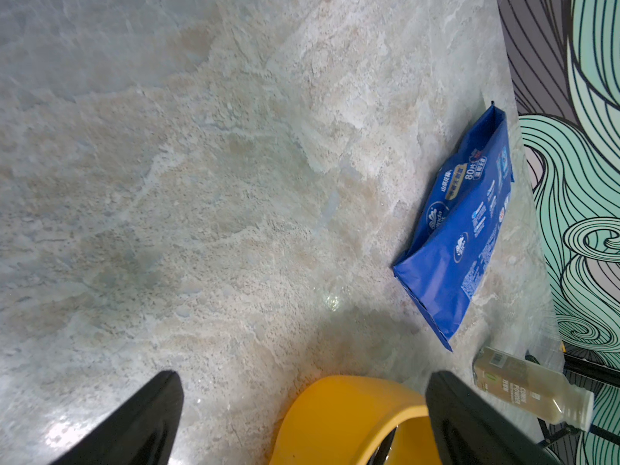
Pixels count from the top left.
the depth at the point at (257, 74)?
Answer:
14.6 cm.
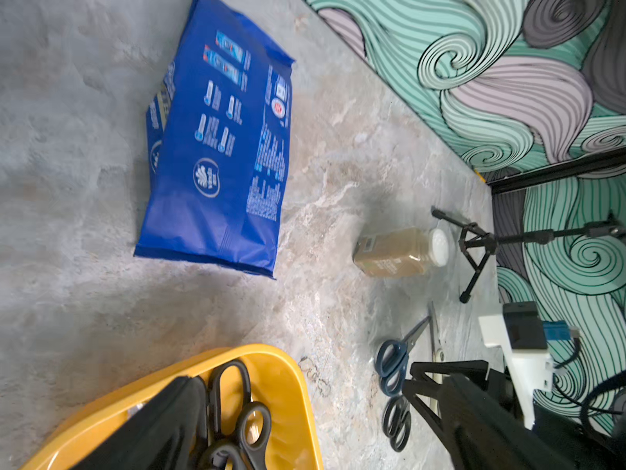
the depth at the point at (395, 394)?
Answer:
36.0 cm.
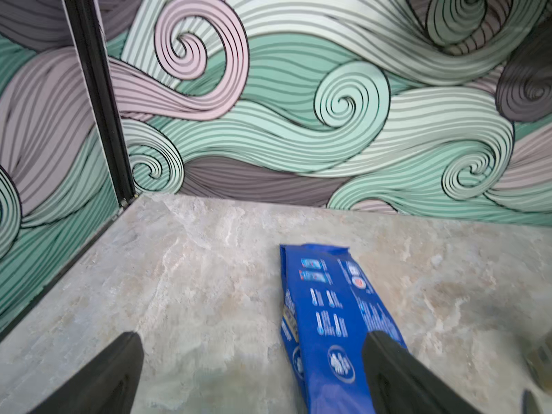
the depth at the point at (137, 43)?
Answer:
38.1 cm.
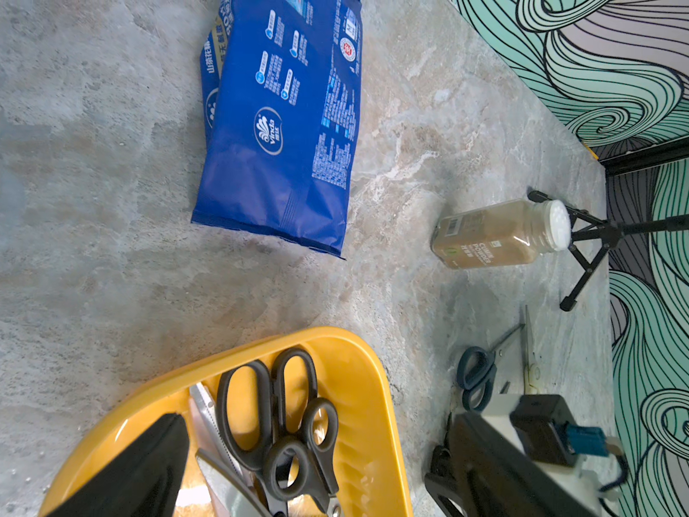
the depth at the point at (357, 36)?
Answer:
24.5 cm.
